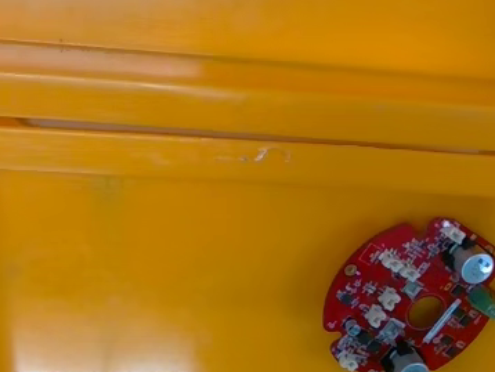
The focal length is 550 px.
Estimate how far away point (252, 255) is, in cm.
26.5
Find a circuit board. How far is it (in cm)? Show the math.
Position in the image: (375, 300)
Opposite edges: (343, 366), (476, 233)
Span in the image = √((476 - 343)² + (366 - 233)²) = 188 px
True span ≈ 9.1 cm
Distance = focal length · true span / span in the image = 550 · 9.1 / 188 = 26.6 cm
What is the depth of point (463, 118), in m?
0.18
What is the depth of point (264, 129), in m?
0.18
